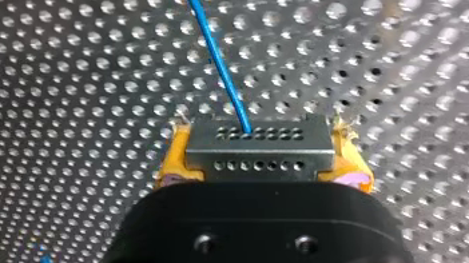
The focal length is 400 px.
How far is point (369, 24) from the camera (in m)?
0.228
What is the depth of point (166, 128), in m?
0.312
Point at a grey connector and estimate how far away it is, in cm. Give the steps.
Pixel: (259, 140)
Edge pixels: (186, 147), (333, 147)
Span in the image = 333 − 186 = 147 px
Real span ≈ 4.4 cm
Depth = focal length × real span ÷ span in the image = 400 × 4.4 ÷ 147 = 12.0 cm
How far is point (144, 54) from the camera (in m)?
0.288
